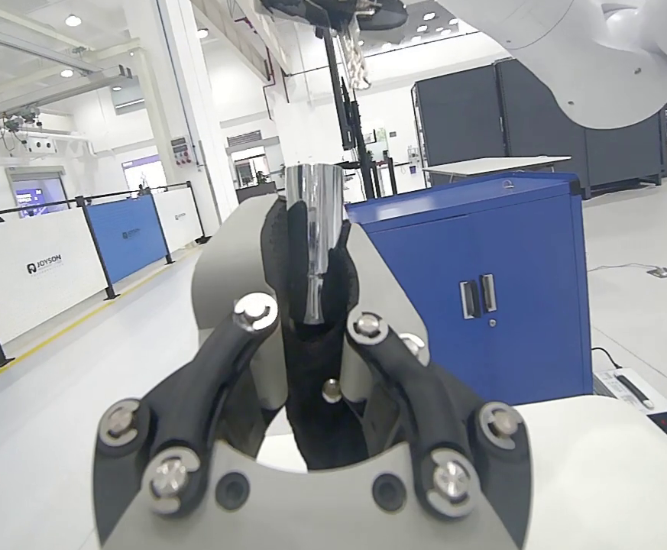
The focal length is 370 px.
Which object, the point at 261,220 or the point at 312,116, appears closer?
the point at 261,220

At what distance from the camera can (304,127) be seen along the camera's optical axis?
7.13 m

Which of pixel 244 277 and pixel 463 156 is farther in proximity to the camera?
pixel 463 156

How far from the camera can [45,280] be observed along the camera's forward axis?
3160mm

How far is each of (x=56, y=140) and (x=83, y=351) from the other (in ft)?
16.57

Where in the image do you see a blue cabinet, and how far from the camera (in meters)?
[474,283], 1.038 meters

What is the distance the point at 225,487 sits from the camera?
6.4cm

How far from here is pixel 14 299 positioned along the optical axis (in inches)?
112.50

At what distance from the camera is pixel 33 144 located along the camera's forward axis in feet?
17.74

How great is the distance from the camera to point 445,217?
3.236 feet

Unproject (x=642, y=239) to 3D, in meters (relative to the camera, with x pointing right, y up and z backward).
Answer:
(2.236, 0.251, -2.633)

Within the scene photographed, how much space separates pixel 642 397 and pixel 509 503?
1449 millimetres

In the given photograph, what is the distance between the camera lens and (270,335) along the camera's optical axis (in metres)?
0.09

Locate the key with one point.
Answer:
(356,53)

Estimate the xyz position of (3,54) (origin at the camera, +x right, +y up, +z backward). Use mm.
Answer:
(-4751, 3128, -4460)

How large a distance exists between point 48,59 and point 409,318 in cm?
674.8

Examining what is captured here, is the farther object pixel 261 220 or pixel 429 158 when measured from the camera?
pixel 429 158

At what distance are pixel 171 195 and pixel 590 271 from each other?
16.908 feet

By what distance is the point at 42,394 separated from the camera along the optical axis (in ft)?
6.90
